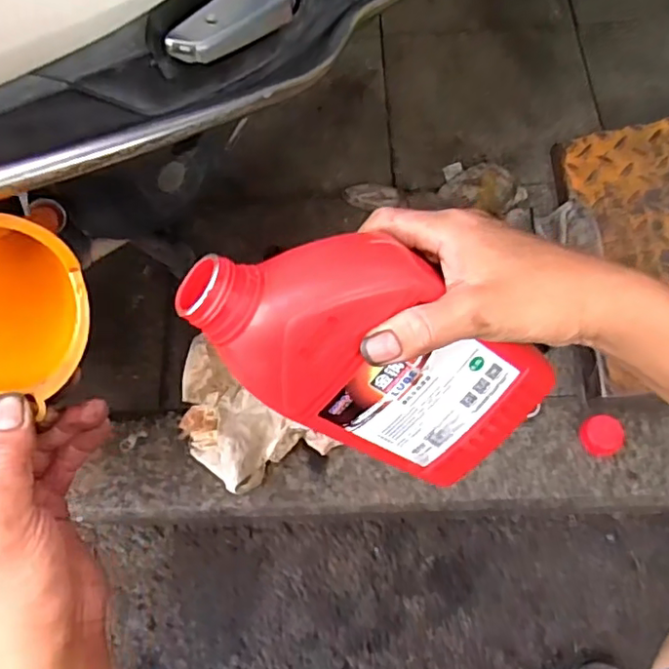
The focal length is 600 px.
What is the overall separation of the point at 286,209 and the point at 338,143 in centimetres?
14.2

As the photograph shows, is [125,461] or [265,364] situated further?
[125,461]

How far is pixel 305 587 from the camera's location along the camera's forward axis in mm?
671

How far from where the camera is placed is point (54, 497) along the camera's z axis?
13.49 inches

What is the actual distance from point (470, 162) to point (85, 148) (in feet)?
1.989

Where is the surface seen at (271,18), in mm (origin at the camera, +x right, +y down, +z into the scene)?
(-41, -207, 391)

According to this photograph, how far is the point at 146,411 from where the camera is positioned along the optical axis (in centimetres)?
72.2

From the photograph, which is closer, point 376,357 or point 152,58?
point 376,357

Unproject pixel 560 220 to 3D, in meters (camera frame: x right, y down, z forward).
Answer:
(0.283, -0.142, 0.751)

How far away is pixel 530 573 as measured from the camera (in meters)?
0.669

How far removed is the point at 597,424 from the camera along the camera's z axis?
66.8cm

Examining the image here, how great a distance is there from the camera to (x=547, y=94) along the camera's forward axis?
34.76 inches

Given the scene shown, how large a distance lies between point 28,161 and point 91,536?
532mm

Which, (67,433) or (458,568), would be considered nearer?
(67,433)

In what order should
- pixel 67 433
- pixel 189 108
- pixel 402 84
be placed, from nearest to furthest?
1. pixel 67 433
2. pixel 189 108
3. pixel 402 84

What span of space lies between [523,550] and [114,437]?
489 millimetres

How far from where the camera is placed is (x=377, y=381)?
32.9 centimetres

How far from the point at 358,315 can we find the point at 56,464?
19.9 cm

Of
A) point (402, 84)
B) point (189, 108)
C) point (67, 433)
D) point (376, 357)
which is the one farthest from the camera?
point (402, 84)

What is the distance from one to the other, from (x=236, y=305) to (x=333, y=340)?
0.051 m

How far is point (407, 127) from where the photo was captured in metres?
0.844

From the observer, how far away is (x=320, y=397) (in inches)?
12.62

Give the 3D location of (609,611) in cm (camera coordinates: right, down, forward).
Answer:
(29.6, 29.9, 64.5)
